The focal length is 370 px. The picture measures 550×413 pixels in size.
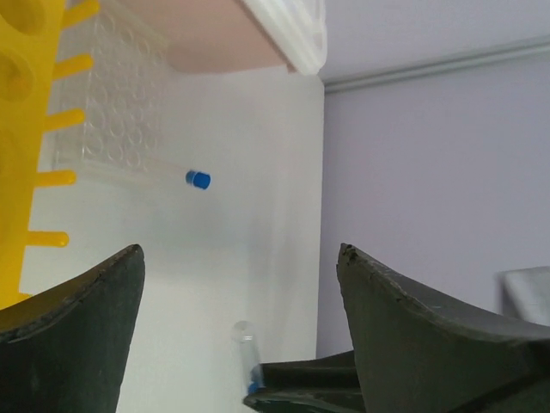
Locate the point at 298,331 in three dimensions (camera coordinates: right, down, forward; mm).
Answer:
(43, 237, 703)

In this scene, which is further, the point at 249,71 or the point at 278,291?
the point at 278,291

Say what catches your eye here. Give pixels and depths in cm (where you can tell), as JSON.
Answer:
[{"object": "pink bin", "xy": [204, 34], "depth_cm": 30.7}, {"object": "clear gridded rack", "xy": [114, 95]}]

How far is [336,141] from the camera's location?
0.923 meters

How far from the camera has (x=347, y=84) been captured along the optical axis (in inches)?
36.63

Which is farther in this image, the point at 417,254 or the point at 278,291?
the point at 417,254

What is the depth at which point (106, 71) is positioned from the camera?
296 millimetres

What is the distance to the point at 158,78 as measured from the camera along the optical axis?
0.359 meters

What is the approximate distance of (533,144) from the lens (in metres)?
0.756

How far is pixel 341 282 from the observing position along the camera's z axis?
14.4cm

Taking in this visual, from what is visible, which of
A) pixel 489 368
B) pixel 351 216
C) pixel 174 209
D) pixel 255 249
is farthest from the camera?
pixel 351 216

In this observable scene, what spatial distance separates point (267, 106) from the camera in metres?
0.607

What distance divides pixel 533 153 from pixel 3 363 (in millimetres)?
892

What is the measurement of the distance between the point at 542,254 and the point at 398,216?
25.9 centimetres

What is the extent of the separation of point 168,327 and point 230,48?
27.2 centimetres

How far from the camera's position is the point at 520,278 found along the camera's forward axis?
18.6 centimetres

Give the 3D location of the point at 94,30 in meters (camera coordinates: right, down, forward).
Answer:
(-0.146, -0.143, 0.286)

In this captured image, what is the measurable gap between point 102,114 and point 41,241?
151mm
